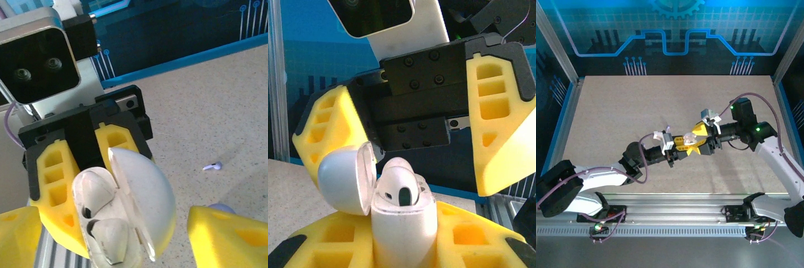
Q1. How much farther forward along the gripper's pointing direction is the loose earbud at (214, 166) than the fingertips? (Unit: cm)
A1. around 26.8 centimetres

